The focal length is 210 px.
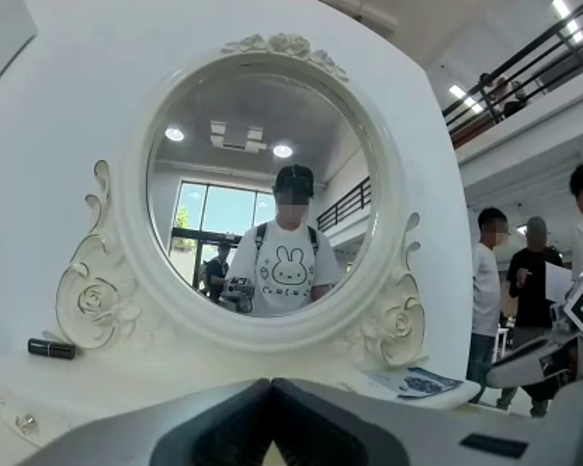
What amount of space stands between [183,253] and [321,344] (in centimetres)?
26.7

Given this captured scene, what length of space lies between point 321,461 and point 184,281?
0.30 m

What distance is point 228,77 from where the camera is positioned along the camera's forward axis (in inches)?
17.22

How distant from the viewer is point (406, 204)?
0.41 meters

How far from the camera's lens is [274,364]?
27.7 cm

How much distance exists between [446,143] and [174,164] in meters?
0.84

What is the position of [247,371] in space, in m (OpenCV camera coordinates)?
(-0.061, 0.201, 0.263)

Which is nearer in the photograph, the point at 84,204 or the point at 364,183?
the point at 84,204

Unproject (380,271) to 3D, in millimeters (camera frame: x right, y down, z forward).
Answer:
(155, 64, 355)

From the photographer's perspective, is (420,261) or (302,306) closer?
(302,306)

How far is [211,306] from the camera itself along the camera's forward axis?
0.898 feet

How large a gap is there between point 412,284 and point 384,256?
9.2 centimetres

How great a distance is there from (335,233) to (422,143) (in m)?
0.45

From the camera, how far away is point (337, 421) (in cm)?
5.4

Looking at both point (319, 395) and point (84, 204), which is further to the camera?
point (84, 204)

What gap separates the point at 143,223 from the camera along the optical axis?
10.70 inches

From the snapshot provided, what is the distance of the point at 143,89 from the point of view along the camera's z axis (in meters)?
0.33

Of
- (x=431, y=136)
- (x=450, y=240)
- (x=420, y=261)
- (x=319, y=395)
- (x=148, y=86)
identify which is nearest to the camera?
(x=319, y=395)

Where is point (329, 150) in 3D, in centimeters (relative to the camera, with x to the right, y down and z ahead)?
(8.5, -18.4, 46.9)

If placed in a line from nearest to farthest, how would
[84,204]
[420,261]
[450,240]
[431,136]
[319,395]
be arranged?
[319,395], [84,204], [420,261], [450,240], [431,136]

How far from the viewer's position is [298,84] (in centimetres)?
49.3

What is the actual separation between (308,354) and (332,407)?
0.854 feet

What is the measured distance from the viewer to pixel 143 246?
0.26 m
